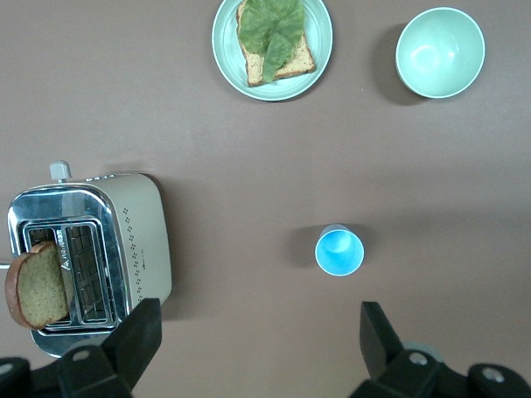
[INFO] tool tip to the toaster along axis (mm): 284
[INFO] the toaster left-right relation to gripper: left
